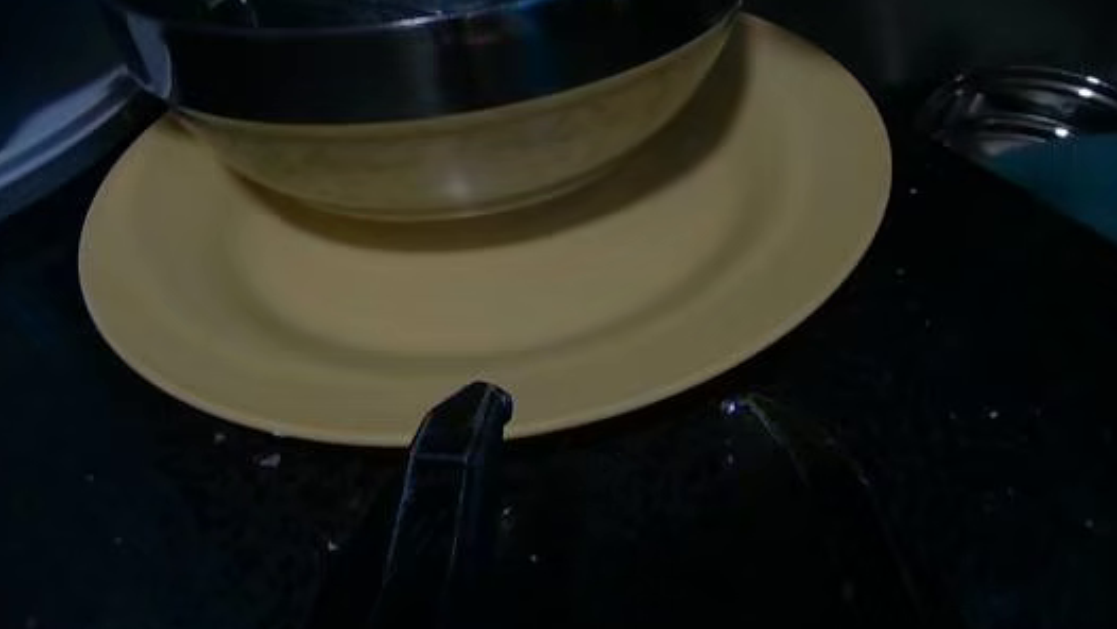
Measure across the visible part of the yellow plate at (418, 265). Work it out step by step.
Real size ≈ 19.2 cm
Edges: (97, 323), (889, 181)
Apparent size = √((889 − 97)² + (323 − 181)²) = 805 px
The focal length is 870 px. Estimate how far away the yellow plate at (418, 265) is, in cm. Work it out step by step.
Distance from the camera = focal length × real size / apparent size = 870 × 19.2 / 805 = 20.8 cm
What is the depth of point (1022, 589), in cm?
14.4
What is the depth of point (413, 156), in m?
0.189
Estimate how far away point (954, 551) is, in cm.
15.2
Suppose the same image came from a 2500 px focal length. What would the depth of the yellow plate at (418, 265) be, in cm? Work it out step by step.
Distance from the camera = focal length × real size / apparent size = 2500 × 19.2 / 805 = 59.6 cm
